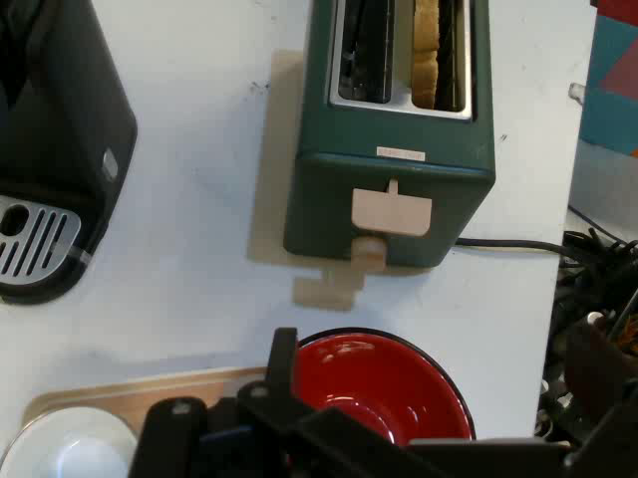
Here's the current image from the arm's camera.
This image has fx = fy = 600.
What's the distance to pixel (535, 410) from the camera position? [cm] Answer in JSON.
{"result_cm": 48.1}

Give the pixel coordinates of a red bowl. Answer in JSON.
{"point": [384, 387]}

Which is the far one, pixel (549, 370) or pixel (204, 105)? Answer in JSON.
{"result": "pixel (549, 370)"}

